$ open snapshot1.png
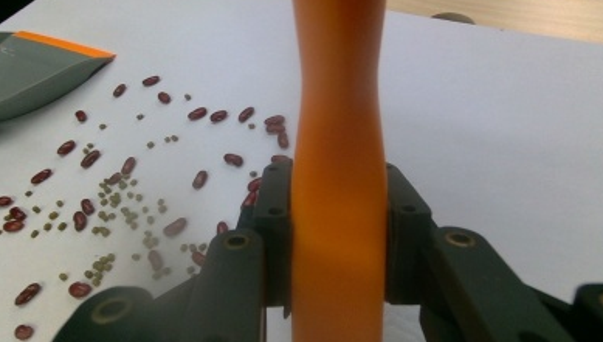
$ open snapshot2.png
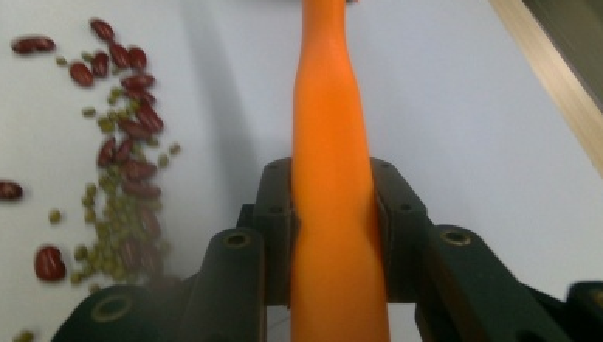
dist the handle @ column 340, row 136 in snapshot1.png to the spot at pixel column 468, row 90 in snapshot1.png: 0.22 meters.
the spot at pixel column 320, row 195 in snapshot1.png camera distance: 0.08 meters.
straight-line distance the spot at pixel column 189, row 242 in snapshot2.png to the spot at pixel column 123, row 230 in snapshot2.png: 0.03 meters.
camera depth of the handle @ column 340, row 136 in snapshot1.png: 0.08 meters.
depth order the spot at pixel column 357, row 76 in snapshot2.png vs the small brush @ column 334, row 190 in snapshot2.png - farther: The spot at pixel column 357, row 76 in snapshot2.png.
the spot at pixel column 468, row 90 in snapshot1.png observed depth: 0.26 meters.
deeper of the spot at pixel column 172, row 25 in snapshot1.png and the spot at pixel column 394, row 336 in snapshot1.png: The spot at pixel column 172, row 25 in snapshot1.png.
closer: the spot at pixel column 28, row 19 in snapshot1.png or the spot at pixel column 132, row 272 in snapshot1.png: The spot at pixel column 132, row 272 in snapshot1.png.
